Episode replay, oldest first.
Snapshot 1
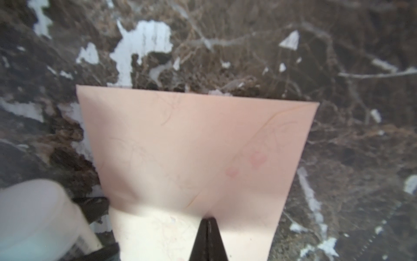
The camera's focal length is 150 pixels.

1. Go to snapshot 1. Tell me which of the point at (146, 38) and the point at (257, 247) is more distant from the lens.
The point at (257, 247)
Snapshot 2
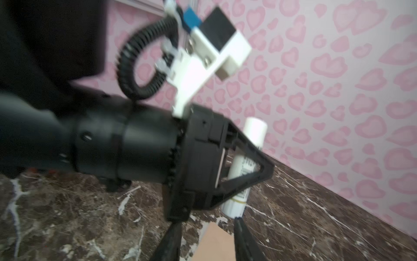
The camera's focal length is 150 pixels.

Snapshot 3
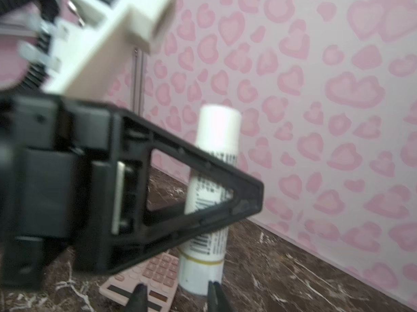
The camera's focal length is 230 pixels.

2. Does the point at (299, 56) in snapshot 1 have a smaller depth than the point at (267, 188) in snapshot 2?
Yes
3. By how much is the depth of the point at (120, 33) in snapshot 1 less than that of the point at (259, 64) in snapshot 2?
54.3 cm
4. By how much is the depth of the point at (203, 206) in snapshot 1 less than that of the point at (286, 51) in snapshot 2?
45.4 cm
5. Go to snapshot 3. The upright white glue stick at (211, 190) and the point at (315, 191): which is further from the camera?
The point at (315, 191)
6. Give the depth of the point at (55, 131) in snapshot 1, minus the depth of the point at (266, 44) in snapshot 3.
-49.2 cm
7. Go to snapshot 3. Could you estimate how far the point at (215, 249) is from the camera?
Roughly 12.1 cm
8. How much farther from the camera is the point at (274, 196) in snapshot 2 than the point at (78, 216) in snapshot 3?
38.2 cm
